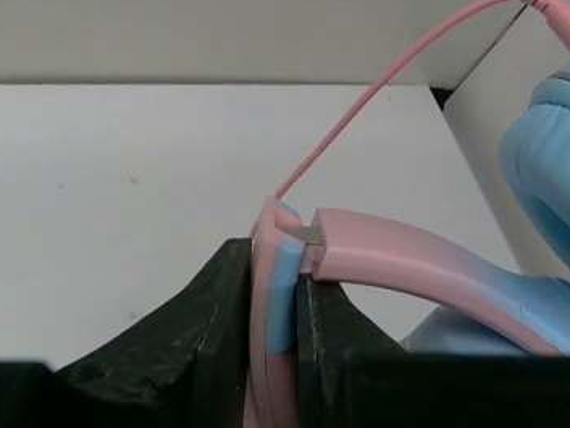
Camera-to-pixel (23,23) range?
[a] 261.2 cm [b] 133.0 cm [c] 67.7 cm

c

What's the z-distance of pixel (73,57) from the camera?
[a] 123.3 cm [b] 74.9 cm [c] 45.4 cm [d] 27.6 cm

b

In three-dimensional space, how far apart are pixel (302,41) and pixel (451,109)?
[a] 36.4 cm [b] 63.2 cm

a

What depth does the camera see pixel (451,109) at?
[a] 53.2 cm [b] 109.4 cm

b

